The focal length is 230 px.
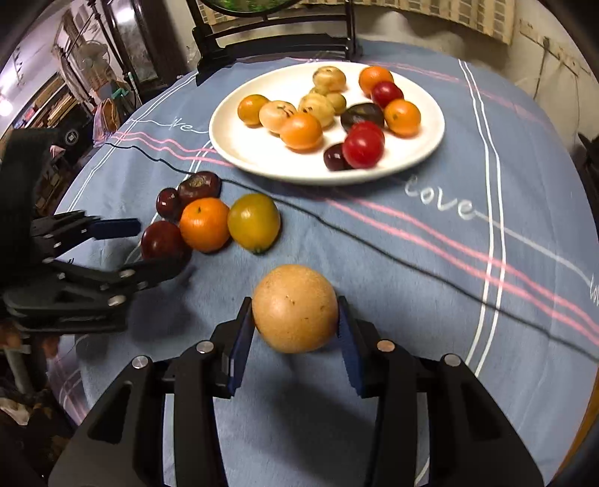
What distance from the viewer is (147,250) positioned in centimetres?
15.6

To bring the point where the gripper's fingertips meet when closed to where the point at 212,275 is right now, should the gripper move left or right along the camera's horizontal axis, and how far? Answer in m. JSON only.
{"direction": "left", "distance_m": 0.067}

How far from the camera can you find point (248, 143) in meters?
0.226

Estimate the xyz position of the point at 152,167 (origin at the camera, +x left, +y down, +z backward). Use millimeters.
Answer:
(198, -106, -257)

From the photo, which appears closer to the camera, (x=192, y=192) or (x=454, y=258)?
(x=454, y=258)

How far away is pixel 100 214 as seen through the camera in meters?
0.243

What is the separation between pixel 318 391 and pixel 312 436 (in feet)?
0.105

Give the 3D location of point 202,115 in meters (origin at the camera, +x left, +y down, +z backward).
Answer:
(0.148, -0.202, -0.299)

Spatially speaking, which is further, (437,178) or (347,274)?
(437,178)

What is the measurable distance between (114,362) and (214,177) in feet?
0.671

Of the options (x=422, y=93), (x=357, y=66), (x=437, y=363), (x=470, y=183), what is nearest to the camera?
(x=437, y=363)

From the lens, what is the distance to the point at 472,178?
0.161 metres

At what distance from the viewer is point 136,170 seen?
26.4 centimetres

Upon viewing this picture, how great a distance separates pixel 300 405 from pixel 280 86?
0.356m

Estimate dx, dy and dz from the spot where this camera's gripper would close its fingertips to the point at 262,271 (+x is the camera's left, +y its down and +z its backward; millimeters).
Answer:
(25, -17, -34)

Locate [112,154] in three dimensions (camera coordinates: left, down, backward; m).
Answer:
(0.365, -0.178, -0.320)

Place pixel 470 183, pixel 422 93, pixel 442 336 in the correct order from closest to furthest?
pixel 442 336 < pixel 470 183 < pixel 422 93

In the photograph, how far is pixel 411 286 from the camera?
13.7cm

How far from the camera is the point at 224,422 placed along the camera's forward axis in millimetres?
114

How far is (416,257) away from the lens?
0.474 ft

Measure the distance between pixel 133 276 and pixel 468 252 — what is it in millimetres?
227

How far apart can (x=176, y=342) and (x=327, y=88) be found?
303mm

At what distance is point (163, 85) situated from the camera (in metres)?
1.096

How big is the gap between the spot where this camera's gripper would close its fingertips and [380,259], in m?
0.065

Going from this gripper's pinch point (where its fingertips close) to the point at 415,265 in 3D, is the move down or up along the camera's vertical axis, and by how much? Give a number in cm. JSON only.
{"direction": "up", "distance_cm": 2.2}

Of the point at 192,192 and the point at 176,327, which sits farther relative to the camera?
the point at 192,192

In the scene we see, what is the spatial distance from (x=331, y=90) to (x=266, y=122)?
0.116 m
